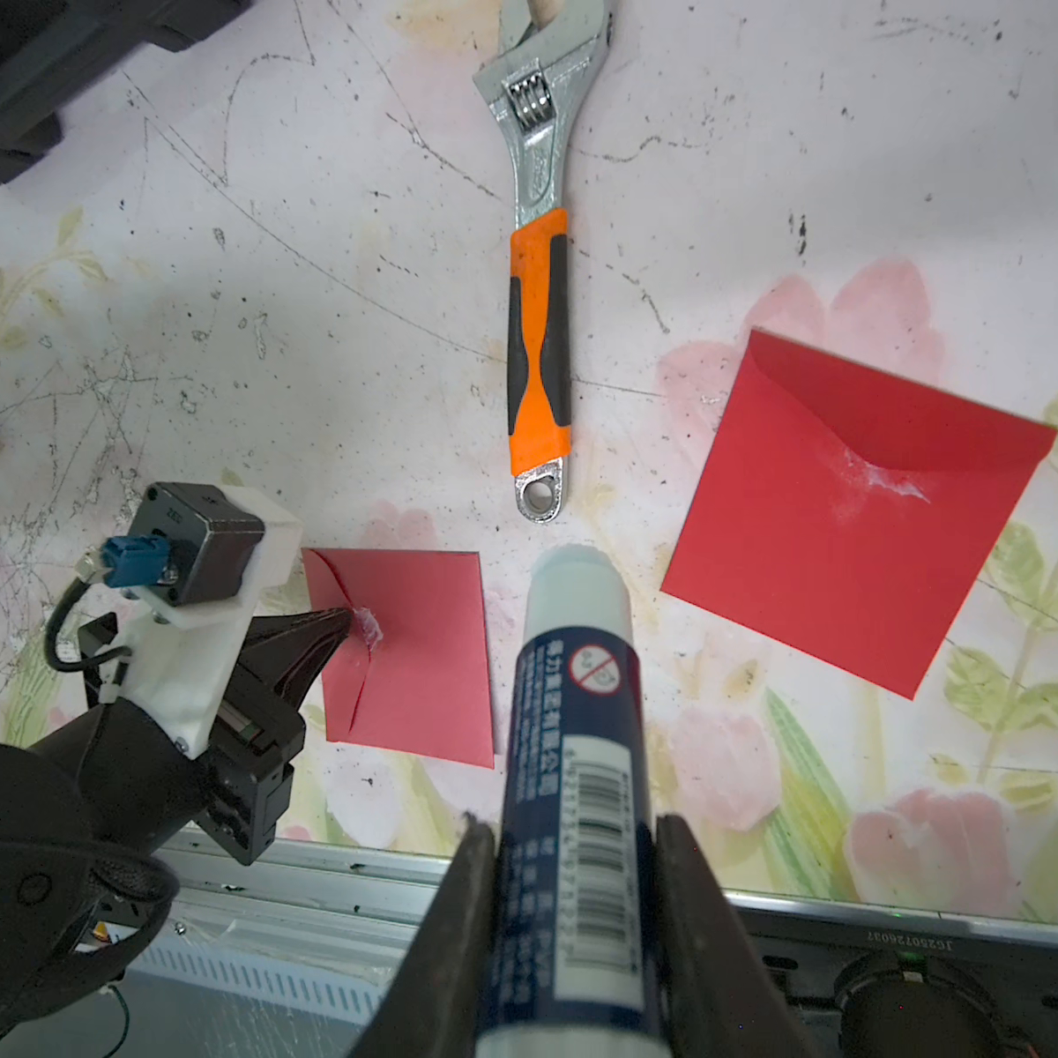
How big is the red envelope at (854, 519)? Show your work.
Real size ≈ 10.9 cm
Edge pixels: (807, 654), (905, 379)
Size in pixels = sqrt((905 - 807)^2 + (654 - 379)^2) = 292 px
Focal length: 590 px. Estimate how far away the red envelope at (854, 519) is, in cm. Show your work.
Distance = focal length * real size / size in pixels = 590 * 10.9 / 292 = 22.0 cm
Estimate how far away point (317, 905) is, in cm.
39.4
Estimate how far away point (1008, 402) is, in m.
0.210
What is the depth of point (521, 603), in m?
0.293
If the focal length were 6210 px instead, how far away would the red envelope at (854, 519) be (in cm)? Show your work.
Distance = focal length * real size / size in pixels = 6210 * 10.9 / 292 = 231.8 cm
